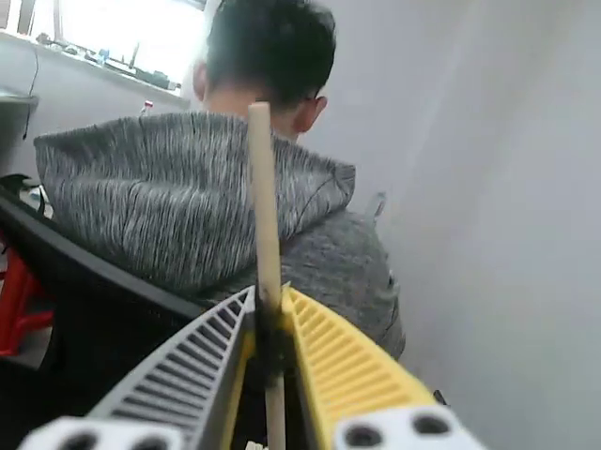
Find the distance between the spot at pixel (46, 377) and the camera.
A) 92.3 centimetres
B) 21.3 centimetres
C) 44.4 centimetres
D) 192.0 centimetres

C)

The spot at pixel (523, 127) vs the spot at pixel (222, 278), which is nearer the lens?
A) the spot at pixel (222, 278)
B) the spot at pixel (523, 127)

A)

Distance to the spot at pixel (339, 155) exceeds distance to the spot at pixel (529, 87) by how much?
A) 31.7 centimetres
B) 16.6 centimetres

A)

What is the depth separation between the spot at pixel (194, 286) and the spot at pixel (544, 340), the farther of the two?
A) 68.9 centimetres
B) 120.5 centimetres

A)

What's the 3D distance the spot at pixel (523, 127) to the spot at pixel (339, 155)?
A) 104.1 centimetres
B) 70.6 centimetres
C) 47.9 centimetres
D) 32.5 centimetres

B)

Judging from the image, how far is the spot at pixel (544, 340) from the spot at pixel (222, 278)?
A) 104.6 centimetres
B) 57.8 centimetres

A)

